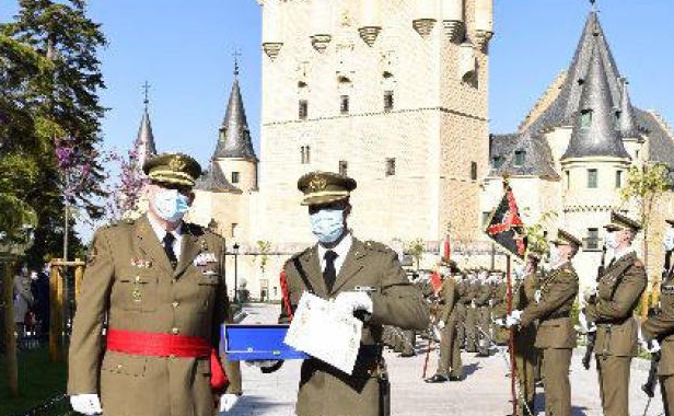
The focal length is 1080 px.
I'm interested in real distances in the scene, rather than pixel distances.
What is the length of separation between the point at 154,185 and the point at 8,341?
9490 mm

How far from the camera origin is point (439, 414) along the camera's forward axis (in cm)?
1487

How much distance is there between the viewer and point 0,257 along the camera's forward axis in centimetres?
1406

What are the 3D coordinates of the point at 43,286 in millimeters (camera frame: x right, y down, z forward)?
(-7358, 1966, 27250)

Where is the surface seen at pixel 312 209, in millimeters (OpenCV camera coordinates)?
(-133, 10, 5883)

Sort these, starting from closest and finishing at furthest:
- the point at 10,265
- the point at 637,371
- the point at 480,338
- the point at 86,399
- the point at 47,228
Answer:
the point at 86,399, the point at 10,265, the point at 637,371, the point at 480,338, the point at 47,228

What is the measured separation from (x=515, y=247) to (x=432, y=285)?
68.1ft

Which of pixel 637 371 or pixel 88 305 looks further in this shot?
pixel 637 371

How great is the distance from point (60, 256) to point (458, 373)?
22702 millimetres

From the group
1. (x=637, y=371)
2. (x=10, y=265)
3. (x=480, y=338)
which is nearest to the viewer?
(x=10, y=265)

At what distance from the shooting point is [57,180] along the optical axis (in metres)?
37.5

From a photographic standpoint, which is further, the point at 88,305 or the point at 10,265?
the point at 10,265

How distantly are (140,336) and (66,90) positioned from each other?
36867mm

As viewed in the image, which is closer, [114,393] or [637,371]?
[114,393]

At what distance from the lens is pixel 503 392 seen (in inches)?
710

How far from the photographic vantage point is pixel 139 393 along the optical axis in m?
5.62

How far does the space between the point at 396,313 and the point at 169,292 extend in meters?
1.21

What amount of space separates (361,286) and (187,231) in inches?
41.3

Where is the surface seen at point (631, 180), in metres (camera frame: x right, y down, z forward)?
(14.67, -1.38, 53.71)

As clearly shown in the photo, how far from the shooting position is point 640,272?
10540mm

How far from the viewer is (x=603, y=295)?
420 inches

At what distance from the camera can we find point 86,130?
42.1 m

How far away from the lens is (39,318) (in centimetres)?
2752
